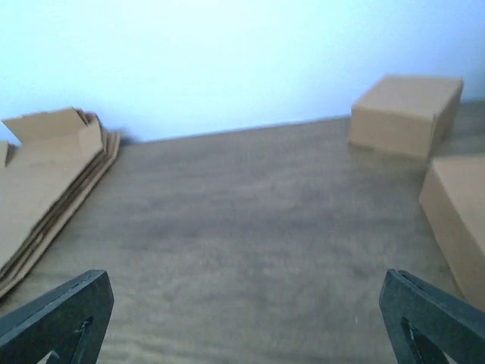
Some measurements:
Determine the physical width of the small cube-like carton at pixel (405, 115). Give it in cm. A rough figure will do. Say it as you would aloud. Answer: fourteen centimetres
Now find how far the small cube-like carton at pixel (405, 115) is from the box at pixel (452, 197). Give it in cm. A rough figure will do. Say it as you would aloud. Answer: fourteen centimetres
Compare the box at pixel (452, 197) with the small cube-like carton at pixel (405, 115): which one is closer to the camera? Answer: the box
